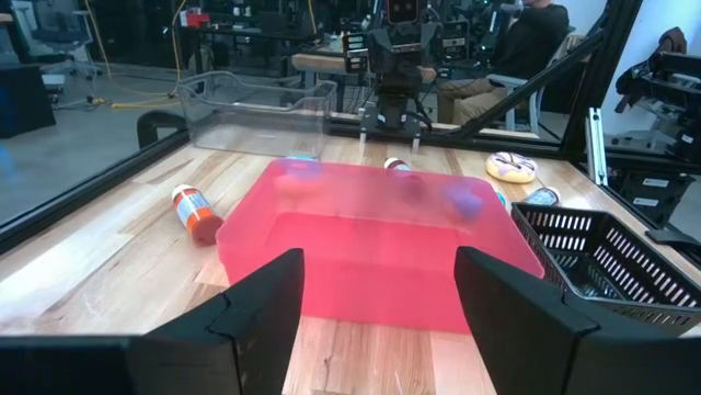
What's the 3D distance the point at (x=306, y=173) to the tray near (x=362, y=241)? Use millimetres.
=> 106 millimetres.
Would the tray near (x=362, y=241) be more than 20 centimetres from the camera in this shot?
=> Yep.
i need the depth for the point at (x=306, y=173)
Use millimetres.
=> 426 millimetres.
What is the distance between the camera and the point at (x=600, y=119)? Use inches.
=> 25.7 inches.
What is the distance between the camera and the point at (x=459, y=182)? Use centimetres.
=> 41.7 centimetres.
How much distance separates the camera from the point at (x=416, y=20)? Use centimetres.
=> 51.9 centimetres.
